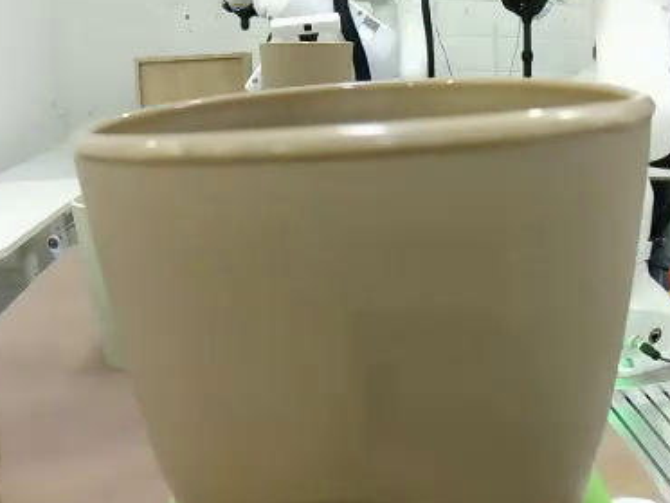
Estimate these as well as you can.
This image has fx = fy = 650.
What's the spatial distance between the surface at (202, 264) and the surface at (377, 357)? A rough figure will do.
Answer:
2 cm.
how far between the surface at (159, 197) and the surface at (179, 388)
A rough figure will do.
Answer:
2 cm.
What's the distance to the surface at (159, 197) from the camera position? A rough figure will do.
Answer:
6 cm.
